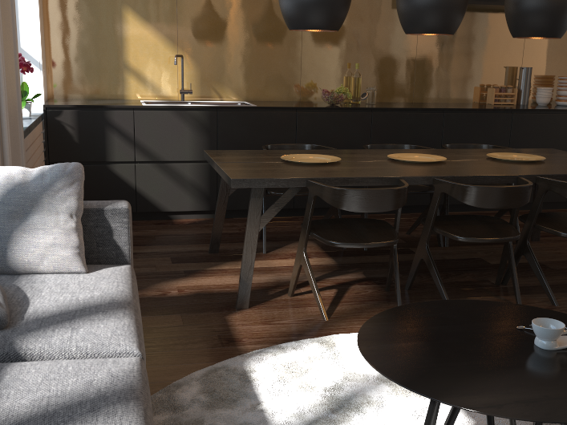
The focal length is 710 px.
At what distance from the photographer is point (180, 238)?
16.5ft

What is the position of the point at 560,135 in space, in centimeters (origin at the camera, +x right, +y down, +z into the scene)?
(240, -66, 620)

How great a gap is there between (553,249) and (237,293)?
2.52 meters

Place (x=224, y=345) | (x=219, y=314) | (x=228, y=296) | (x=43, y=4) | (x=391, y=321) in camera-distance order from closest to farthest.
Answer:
(x=391, y=321), (x=224, y=345), (x=219, y=314), (x=228, y=296), (x=43, y=4)

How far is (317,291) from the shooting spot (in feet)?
11.7

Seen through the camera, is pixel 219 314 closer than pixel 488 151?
Yes

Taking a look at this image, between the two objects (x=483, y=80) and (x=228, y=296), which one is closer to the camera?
(x=228, y=296)

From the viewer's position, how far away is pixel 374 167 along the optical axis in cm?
399

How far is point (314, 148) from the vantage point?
504 centimetres

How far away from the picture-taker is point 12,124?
370 cm

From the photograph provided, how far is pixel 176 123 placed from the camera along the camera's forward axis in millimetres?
5417

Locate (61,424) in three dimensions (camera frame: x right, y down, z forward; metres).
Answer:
(-0.51, 0.49, 1.61)

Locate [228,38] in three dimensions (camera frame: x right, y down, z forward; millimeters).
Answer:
(-469, -1474, 6064)

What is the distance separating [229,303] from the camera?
3.72 metres

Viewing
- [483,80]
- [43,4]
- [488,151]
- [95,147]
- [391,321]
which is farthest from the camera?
[483,80]

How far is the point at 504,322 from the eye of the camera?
2223mm

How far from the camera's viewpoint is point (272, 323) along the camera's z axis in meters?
3.45

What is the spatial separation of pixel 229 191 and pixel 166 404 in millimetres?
2133

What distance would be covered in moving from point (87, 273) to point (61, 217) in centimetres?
24

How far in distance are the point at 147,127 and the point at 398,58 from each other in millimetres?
2443

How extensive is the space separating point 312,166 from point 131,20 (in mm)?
2692

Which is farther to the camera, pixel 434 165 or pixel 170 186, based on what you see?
pixel 170 186

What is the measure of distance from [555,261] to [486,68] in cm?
259
